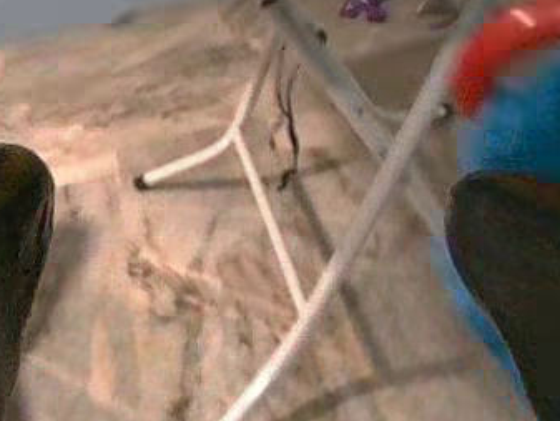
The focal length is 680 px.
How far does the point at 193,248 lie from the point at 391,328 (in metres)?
0.347

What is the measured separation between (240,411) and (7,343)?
79.5 cm

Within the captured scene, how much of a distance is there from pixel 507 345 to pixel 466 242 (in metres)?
0.016

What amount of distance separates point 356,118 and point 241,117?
16.00 inches

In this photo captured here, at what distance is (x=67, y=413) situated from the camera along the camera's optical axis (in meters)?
0.938

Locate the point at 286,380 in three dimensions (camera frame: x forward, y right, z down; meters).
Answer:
(0.935, 0.007, 0.227)

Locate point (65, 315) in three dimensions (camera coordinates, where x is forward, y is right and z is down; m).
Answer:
(1.056, -0.339, 0.165)

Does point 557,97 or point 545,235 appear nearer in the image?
point 545,235

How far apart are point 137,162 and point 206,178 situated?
158 millimetres

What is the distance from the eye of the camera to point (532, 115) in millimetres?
113

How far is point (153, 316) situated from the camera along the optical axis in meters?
1.033

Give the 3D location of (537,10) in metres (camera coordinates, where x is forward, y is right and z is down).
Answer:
(0.113, 0.043, -0.033)

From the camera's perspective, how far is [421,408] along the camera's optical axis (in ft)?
2.920

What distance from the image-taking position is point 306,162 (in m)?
1.237

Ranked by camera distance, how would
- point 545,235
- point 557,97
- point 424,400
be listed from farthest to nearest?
point 424,400, point 557,97, point 545,235

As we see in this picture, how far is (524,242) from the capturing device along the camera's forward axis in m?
0.088

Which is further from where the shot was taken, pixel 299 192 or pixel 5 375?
pixel 299 192

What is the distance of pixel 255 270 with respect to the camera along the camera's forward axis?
3.513 feet

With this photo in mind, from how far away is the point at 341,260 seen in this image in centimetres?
76.8

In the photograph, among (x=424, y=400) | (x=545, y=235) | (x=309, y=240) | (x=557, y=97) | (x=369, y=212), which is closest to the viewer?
(x=545, y=235)

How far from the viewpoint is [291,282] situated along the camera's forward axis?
2.997 ft

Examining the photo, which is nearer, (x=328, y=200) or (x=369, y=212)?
(x=369, y=212)

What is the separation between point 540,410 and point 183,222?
109.7cm
